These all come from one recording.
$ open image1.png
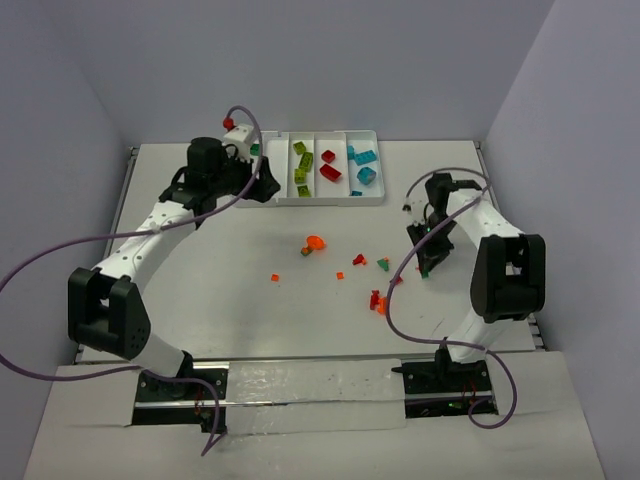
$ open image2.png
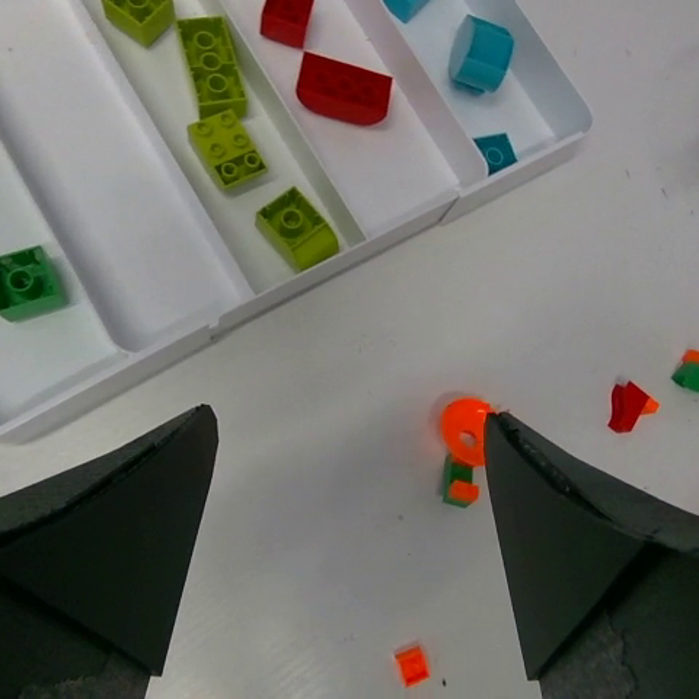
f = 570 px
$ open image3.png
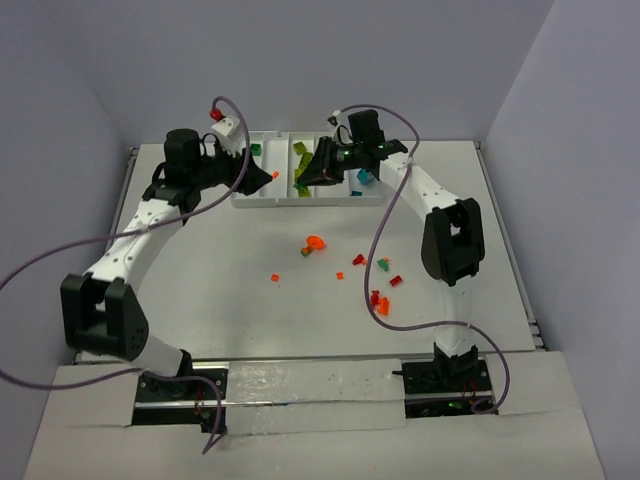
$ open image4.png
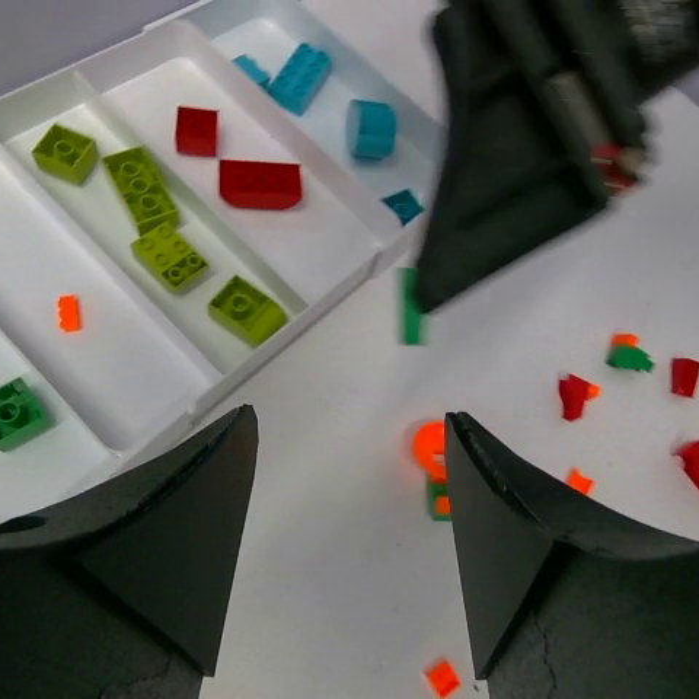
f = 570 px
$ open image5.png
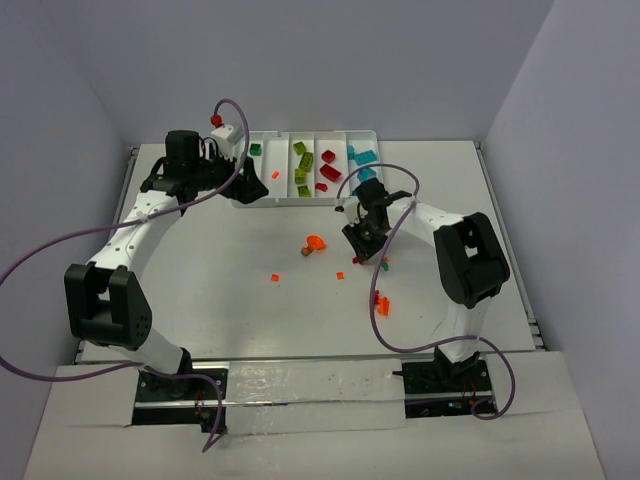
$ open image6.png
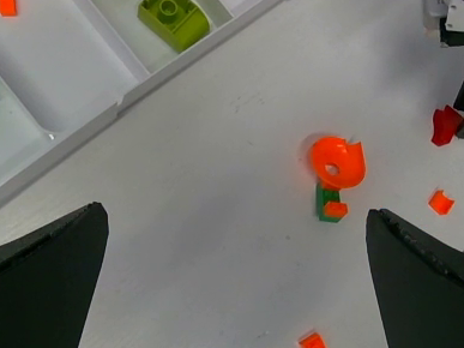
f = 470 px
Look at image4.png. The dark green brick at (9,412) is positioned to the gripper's left.
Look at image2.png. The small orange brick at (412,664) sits 13.3 inches from the camera.
